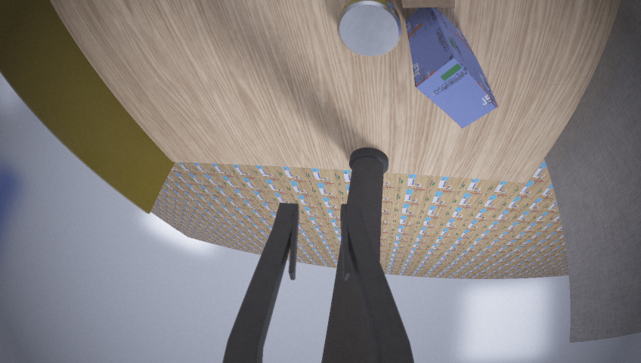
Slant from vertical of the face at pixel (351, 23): 90 degrees
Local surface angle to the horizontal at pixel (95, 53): 0 degrees
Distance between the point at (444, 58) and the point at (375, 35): 14.2 cm
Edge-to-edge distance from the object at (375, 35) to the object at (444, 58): 0.7 cm
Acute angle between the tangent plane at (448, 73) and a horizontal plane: 0 degrees
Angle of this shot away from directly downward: 60 degrees
